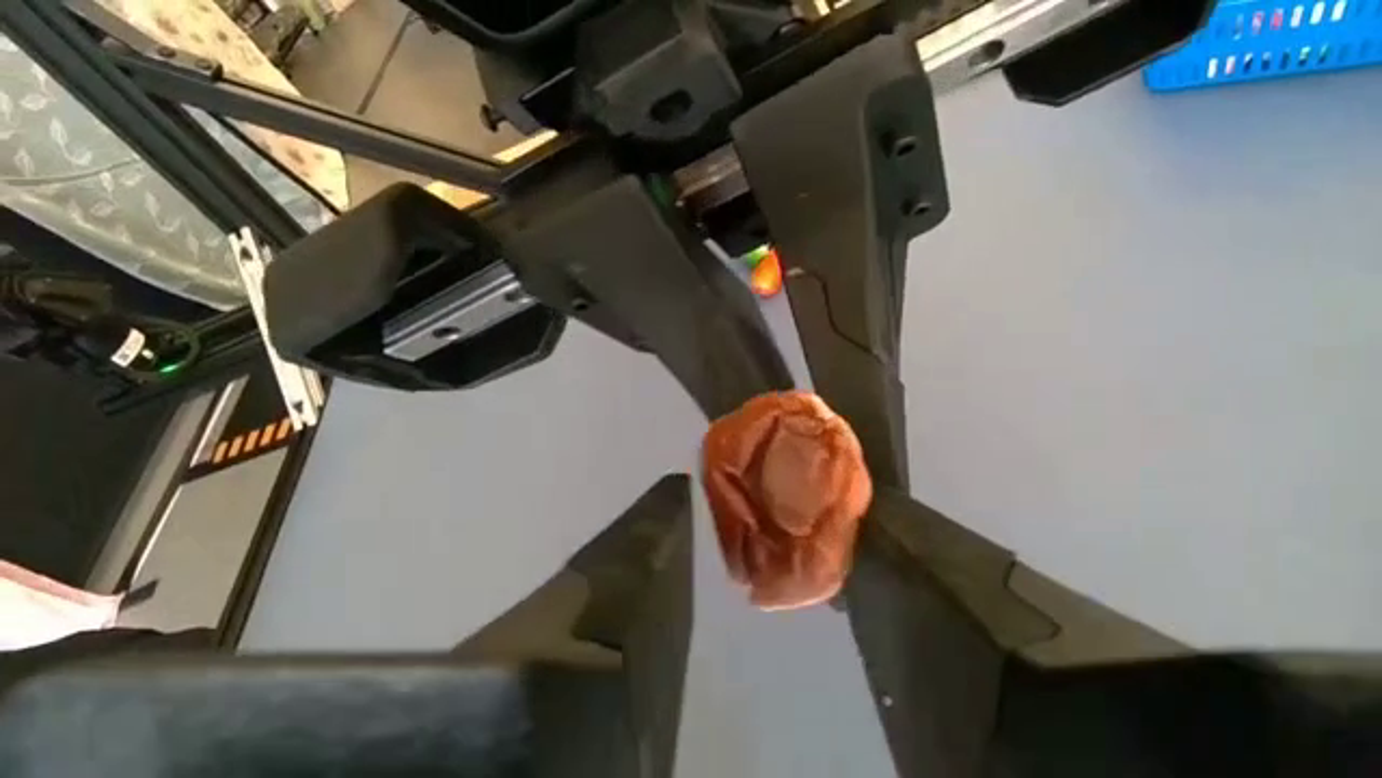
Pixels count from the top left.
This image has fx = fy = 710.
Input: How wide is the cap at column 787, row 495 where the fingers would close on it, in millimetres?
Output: 21
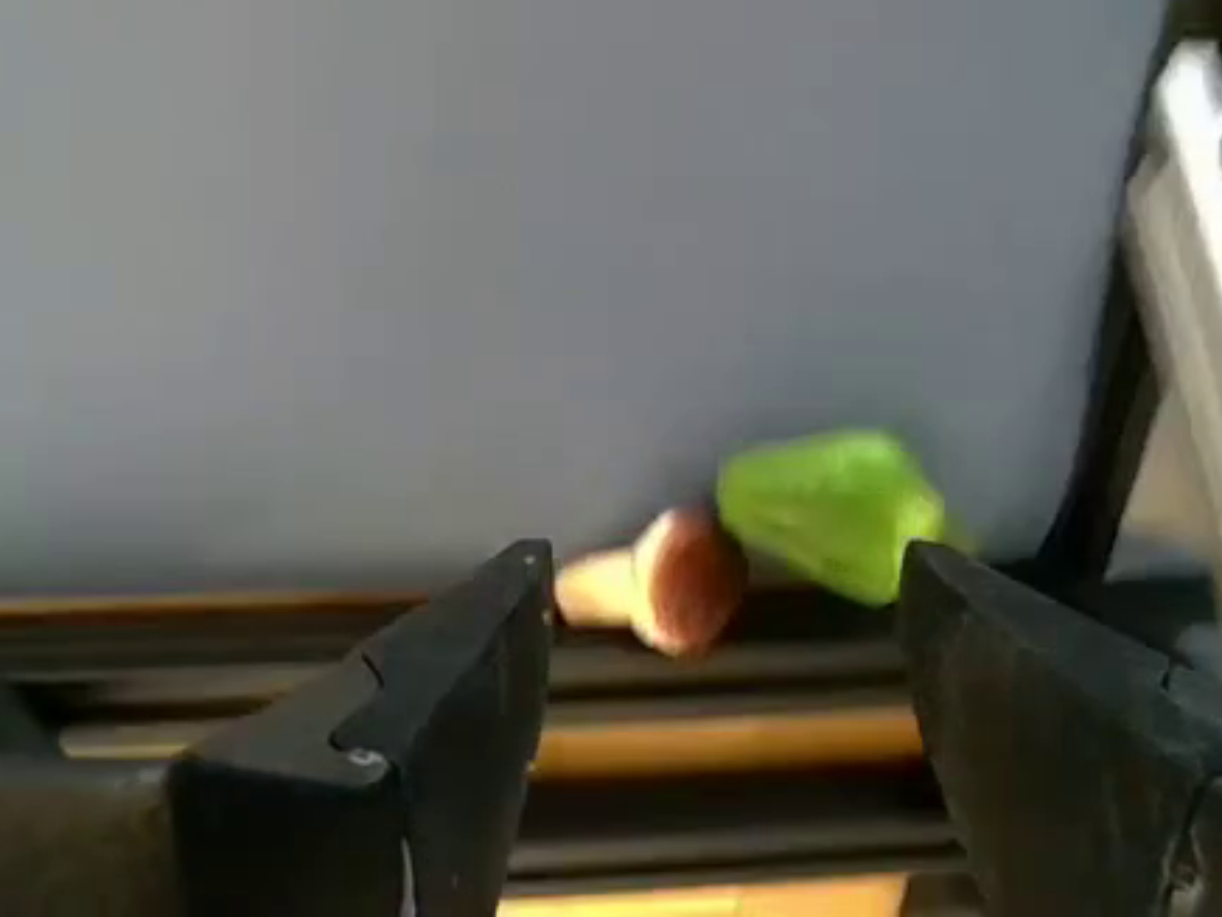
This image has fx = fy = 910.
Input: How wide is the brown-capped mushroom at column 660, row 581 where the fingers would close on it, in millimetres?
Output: 24
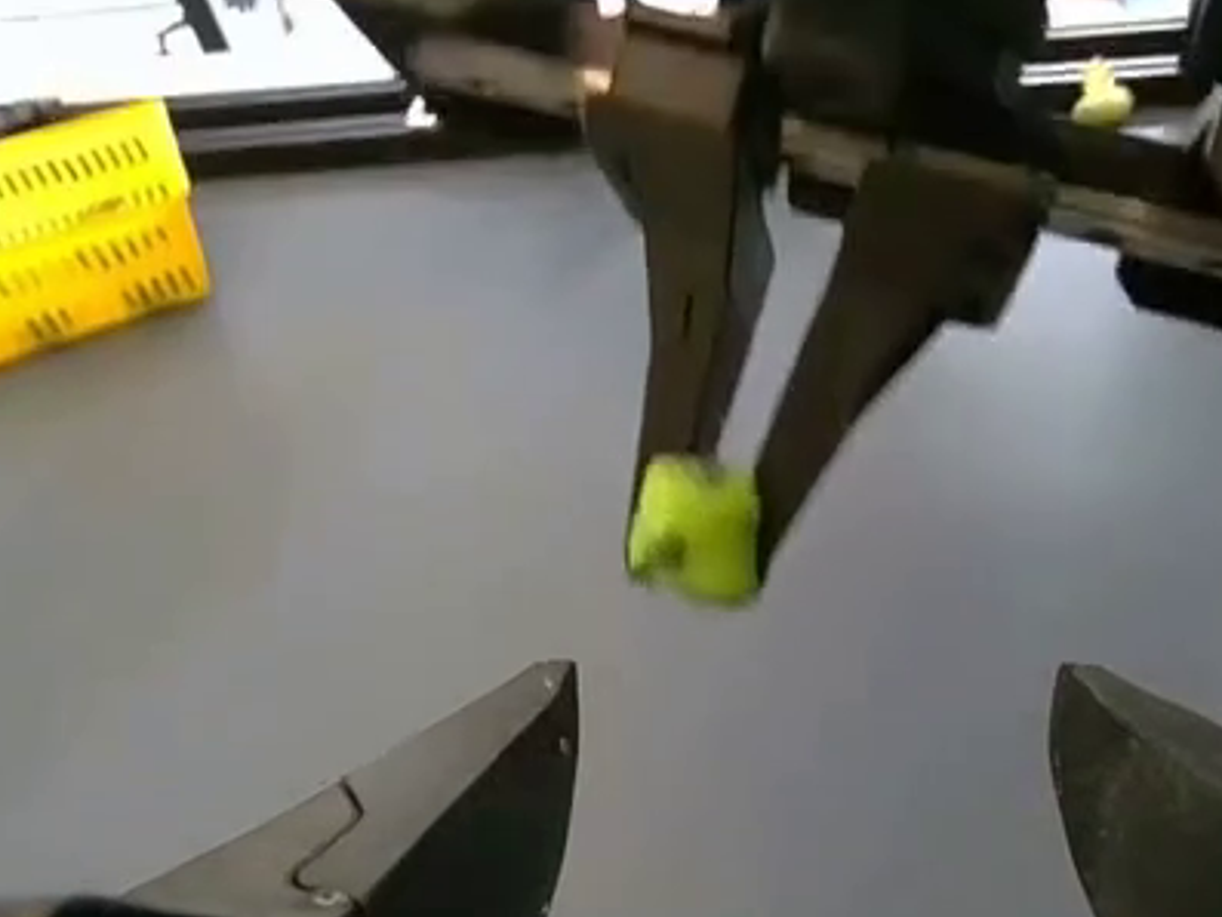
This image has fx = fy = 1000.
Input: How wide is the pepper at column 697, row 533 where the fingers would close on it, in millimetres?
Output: 22
